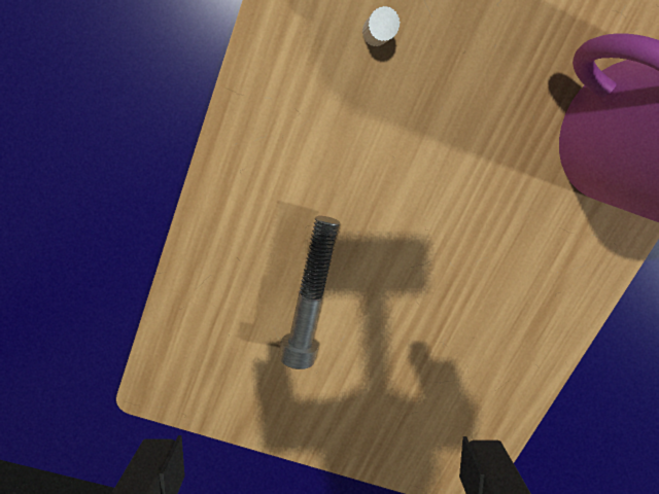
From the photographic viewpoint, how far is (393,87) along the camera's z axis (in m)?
0.27

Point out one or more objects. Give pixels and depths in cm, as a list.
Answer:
- cap [381,26]: 23.2 cm
- bolt [310,296]: 28.6 cm

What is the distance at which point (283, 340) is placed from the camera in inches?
11.94

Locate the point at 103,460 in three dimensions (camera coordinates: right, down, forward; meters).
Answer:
(-0.169, 0.160, 0.343)

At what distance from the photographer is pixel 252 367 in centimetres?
32.3

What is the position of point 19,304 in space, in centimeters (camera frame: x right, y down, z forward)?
(-20.3, 3.7, 30.1)

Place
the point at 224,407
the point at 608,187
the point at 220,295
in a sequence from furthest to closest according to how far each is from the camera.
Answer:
the point at 224,407 > the point at 220,295 > the point at 608,187

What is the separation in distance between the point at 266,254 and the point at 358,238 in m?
0.06

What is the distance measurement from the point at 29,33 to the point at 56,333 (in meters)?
0.19

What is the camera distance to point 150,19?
0.25 meters

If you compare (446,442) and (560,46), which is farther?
(446,442)

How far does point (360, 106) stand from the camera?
271 millimetres

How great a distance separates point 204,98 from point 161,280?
0.12 meters

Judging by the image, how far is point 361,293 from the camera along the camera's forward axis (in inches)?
12.16

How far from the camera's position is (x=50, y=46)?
0.25 meters

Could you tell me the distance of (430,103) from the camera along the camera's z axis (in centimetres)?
27.2

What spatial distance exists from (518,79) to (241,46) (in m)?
0.16

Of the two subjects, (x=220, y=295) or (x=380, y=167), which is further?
(x=220, y=295)
